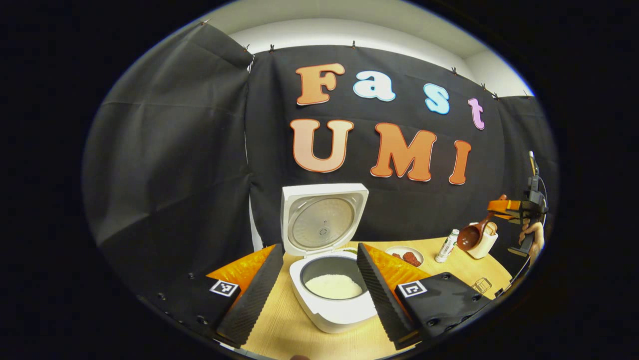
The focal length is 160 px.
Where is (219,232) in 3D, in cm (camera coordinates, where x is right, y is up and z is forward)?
(-48.8, -29.0, 62.6)

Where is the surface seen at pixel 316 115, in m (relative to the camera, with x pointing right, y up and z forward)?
(-0.017, 0.362, 0.725)

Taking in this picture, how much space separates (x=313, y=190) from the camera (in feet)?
1.058

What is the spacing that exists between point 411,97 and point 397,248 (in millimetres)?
861

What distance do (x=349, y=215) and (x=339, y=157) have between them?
0.422 metres

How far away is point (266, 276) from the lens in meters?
0.100

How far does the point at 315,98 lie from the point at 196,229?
877mm

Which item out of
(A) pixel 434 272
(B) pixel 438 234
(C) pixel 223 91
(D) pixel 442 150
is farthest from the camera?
(B) pixel 438 234

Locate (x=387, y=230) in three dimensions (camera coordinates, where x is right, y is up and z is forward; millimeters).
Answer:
(378, -321, 796)

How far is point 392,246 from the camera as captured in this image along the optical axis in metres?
0.636

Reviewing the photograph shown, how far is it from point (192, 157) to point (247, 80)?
2.036 ft

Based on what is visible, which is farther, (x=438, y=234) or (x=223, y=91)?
(x=438, y=234)

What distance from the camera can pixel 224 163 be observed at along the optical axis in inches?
25.69

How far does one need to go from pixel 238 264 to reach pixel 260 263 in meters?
0.019

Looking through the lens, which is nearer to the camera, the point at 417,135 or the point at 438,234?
the point at 417,135

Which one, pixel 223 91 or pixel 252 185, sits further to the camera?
pixel 252 185

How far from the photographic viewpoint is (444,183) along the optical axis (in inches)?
26.92

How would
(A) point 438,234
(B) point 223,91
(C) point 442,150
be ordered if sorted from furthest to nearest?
(A) point 438,234 > (C) point 442,150 > (B) point 223,91

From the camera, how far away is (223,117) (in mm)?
587

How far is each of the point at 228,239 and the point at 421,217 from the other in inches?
42.07

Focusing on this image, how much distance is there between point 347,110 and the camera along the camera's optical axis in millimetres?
697

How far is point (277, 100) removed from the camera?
745 millimetres

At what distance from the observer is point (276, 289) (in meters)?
0.413
